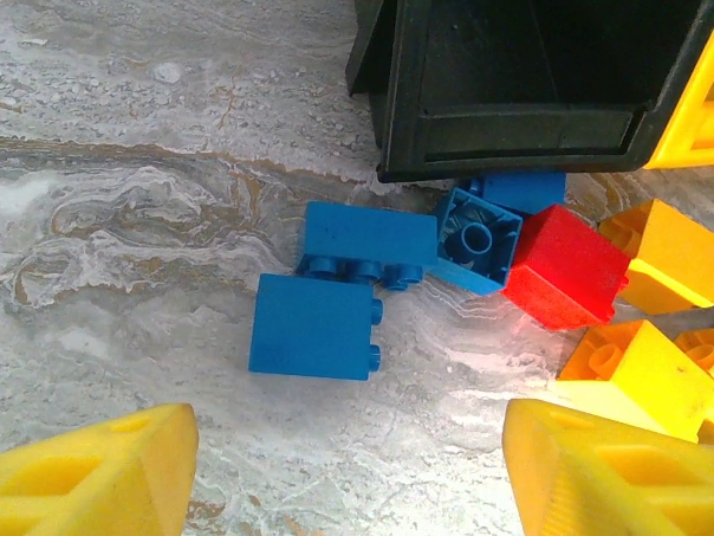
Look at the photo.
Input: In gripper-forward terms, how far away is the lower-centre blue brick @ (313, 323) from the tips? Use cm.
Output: 5.8 cm
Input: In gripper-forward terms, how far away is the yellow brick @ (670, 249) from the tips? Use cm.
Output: 10.4 cm
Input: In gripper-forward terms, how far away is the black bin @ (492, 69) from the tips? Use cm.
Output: 18.0 cm
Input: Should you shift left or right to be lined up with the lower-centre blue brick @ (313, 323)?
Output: Left
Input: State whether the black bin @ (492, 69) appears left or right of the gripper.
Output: Right
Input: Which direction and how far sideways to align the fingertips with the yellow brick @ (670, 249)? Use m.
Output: Right by 0.133 m
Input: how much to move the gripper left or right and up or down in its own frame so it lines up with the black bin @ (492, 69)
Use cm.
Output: Right by 7.2 cm, then up by 5.5 cm
